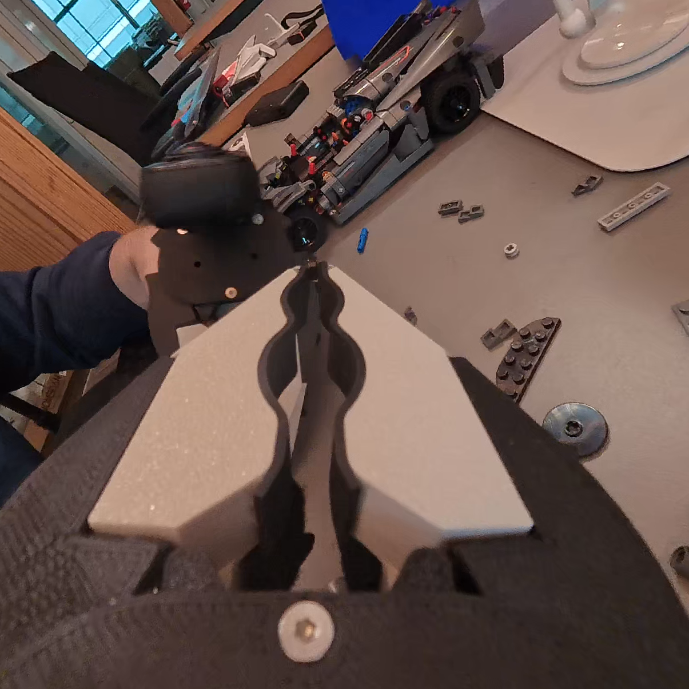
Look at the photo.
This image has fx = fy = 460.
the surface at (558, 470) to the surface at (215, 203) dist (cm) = 14.0
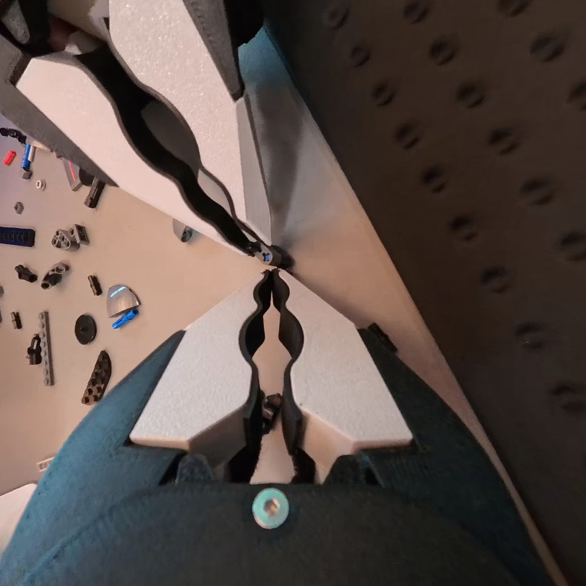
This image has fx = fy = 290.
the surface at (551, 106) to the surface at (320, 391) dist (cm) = 12.2
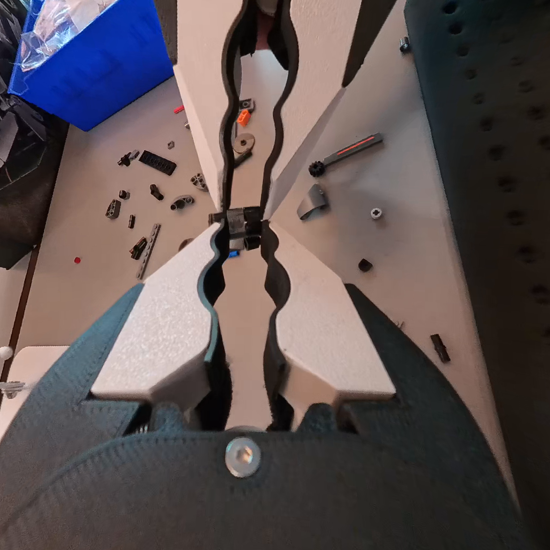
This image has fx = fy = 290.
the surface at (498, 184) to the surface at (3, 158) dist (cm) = 55.3
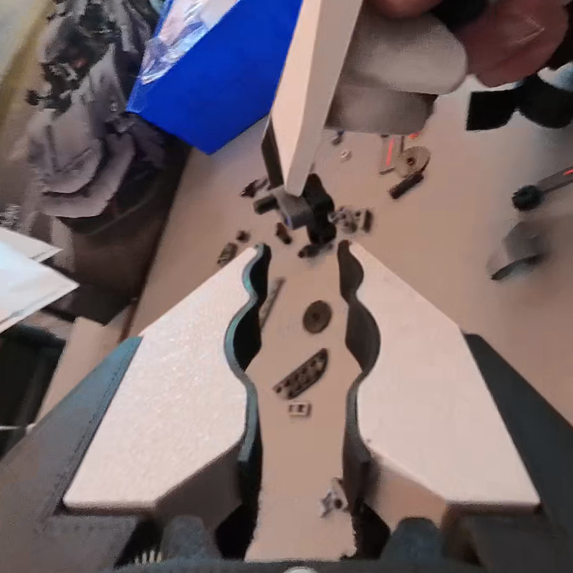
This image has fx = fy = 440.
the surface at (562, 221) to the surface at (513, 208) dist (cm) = 2.7
